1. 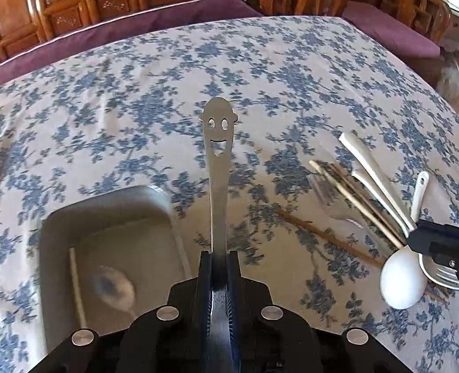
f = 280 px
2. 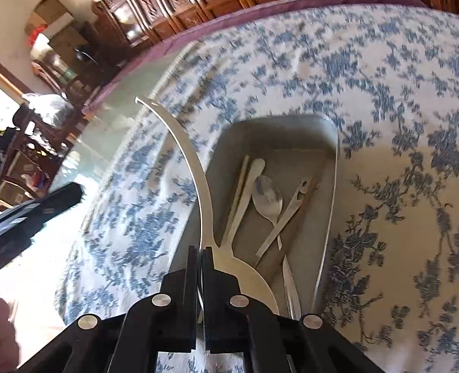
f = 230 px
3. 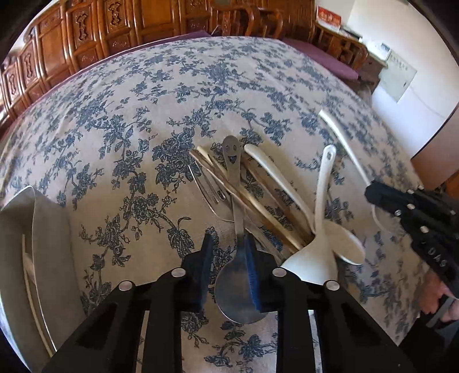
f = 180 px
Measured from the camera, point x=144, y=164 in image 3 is 0.160 m away.
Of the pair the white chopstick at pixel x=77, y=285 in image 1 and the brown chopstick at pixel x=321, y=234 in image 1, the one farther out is the brown chopstick.
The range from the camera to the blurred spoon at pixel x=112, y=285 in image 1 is 0.209 m.
